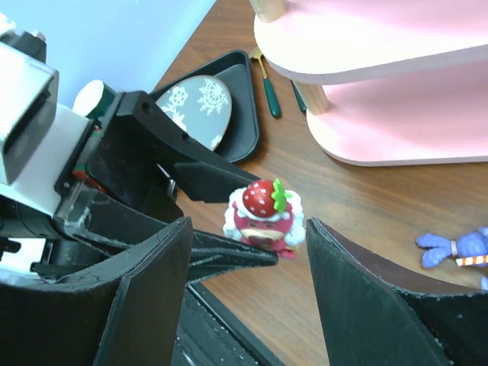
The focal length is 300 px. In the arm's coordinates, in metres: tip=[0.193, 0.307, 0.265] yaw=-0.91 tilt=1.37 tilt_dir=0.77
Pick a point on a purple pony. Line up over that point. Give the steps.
Purple pony: pixel (457, 247)
Going straight down, the gripper lands at: (273, 240)
Gap right in the image ~ 0.115 m
Gap up in the image ~ 0.029 m (measured parallel to the ground, though from here the point appears below the landing spot)
Image right, in the arm's axes = (cos(yaw), sin(yaw)) = (cos(-0.91), sin(-0.91)) = (0.614, -0.790)
Image up, in the arm's axes = (-sin(yaw), cos(yaw)) = (0.790, 0.614)
Move = gap right * image right + gap up * image up = 0.115 * (0.614, -0.790) + 0.029 * (0.790, 0.614) = (0.094, -0.073) m
New position = tip + move = (0.193, 0.307) + (0.094, -0.073) = (0.287, 0.234) m
Distance to move = sqrt(0.094**2 + (-0.073)**2) = 0.119 m
Lined up before the move (within 0.02 m)? 0.119 >= 0.02, so no
